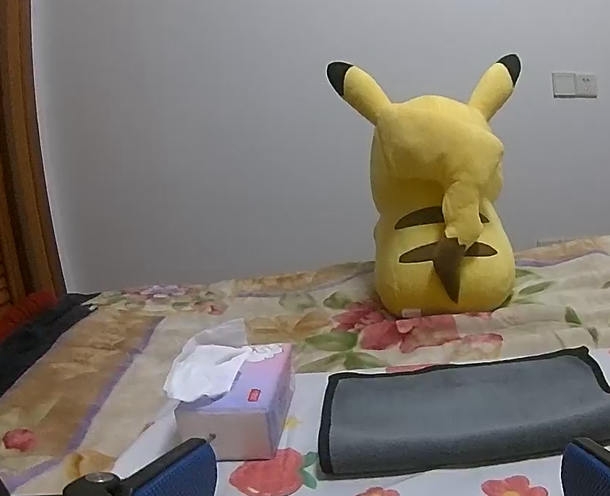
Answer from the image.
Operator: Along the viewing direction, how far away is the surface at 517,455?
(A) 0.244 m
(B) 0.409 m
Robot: B
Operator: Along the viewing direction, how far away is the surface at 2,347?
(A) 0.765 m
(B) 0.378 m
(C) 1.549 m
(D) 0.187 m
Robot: A
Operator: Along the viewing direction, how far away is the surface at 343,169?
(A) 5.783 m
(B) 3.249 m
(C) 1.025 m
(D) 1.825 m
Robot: D
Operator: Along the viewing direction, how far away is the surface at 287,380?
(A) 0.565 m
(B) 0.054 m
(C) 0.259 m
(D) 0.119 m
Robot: A
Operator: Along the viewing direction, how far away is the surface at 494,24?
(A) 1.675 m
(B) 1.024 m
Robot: A
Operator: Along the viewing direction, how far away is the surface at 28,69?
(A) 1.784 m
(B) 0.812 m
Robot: A
